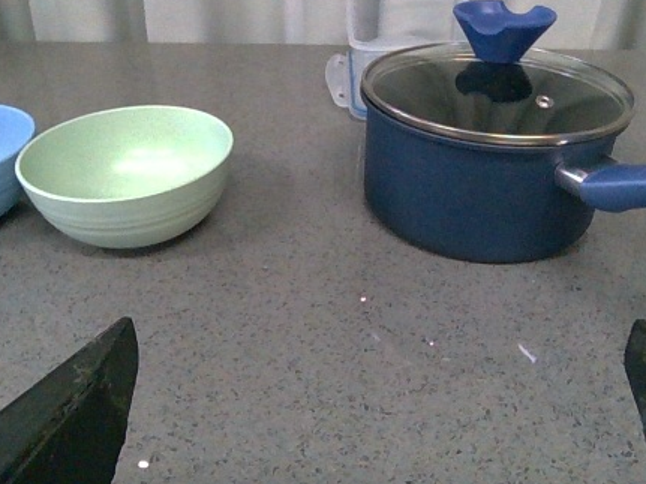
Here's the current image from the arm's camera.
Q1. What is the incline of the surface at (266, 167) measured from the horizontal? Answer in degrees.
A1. 0

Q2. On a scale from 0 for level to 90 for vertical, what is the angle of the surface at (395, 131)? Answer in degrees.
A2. 82

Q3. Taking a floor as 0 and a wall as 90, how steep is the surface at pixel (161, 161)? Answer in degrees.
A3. 52

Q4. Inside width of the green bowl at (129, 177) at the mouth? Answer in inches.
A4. 5

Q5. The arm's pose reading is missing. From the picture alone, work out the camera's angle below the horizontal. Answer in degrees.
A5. 35

